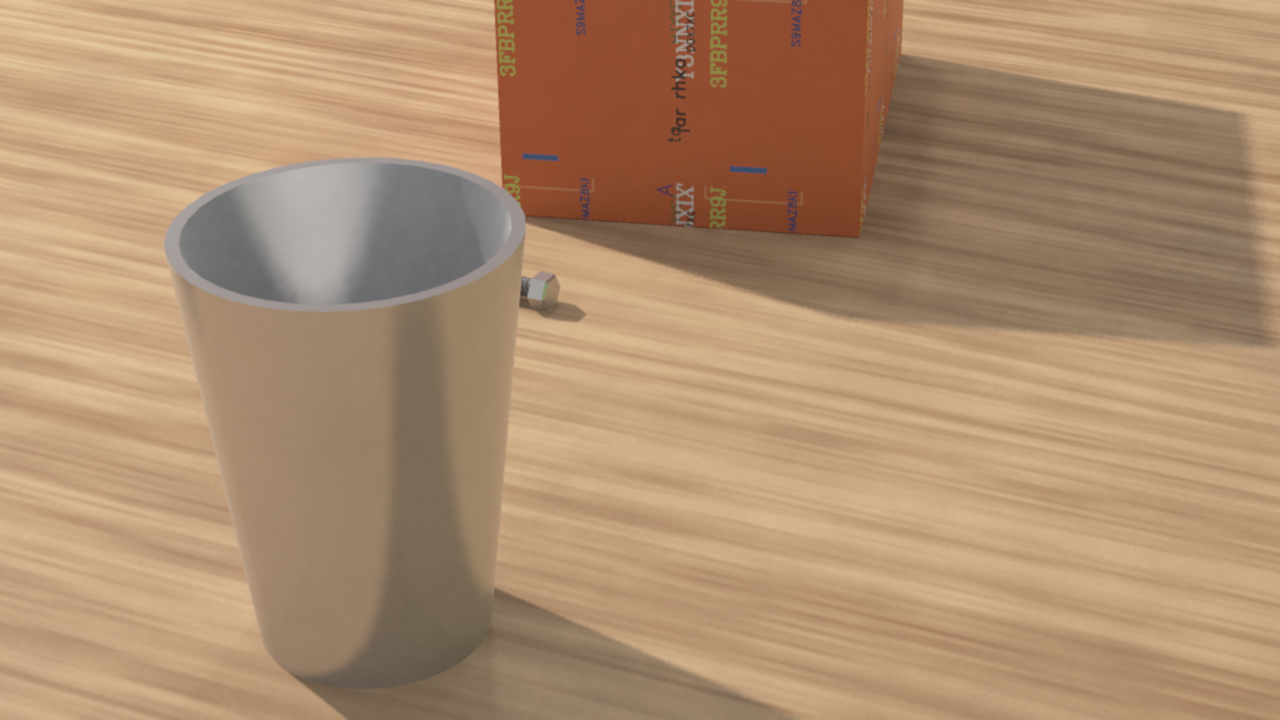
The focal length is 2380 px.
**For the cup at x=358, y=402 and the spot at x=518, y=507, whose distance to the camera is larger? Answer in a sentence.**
The spot at x=518, y=507 sits farther back.

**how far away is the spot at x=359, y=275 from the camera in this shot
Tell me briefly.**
About 53.4 cm.

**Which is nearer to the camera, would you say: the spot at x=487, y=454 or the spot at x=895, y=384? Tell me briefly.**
The spot at x=487, y=454.

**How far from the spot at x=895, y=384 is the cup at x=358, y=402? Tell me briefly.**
Close to 20.3 cm.

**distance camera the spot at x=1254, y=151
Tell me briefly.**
Close to 76.8 cm.

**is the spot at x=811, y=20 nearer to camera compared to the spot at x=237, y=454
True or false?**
false

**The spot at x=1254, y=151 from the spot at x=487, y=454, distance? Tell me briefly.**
Around 36.2 cm.

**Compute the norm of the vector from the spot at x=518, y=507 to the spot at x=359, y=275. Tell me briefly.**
Close to 8.1 cm.

